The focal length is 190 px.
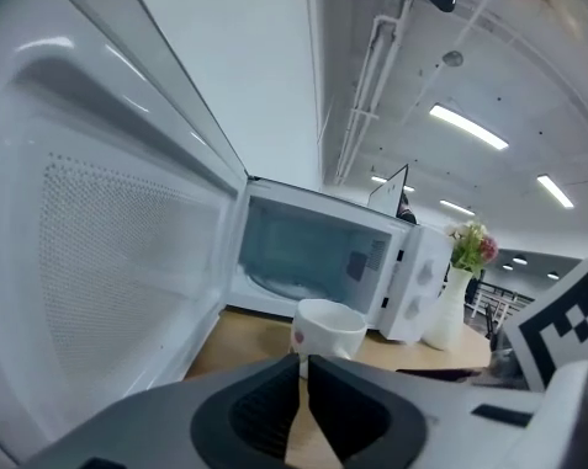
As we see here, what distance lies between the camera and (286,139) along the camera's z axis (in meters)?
1.15

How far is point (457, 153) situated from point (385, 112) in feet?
6.00

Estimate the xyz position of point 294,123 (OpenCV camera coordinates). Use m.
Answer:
(-0.006, -0.759, 1.206)

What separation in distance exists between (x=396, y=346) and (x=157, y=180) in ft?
1.53

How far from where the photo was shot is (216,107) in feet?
1.49

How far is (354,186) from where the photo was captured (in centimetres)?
521.9

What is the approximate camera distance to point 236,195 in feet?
0.88

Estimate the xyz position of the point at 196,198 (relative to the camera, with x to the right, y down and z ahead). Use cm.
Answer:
(-9.8, -3.8, 18.0)

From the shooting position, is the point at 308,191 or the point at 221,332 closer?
the point at 221,332

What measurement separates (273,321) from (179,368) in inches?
8.26

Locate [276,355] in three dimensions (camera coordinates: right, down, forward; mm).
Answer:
(-28, 177, 238)

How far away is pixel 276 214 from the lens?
0.58 meters

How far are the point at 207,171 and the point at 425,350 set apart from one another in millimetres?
519

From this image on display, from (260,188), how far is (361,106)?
2765 mm

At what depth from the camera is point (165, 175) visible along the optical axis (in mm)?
118

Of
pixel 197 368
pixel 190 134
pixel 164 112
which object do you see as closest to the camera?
pixel 164 112

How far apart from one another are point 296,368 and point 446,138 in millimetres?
4628

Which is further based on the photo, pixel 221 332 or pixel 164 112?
pixel 221 332

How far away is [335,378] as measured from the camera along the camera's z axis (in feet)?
0.23

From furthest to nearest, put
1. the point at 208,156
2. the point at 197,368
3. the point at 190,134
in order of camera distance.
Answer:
the point at 197,368 > the point at 208,156 > the point at 190,134

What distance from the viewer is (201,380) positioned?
0.205 feet

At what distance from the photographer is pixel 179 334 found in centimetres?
16.2

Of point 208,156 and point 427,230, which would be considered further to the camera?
point 427,230
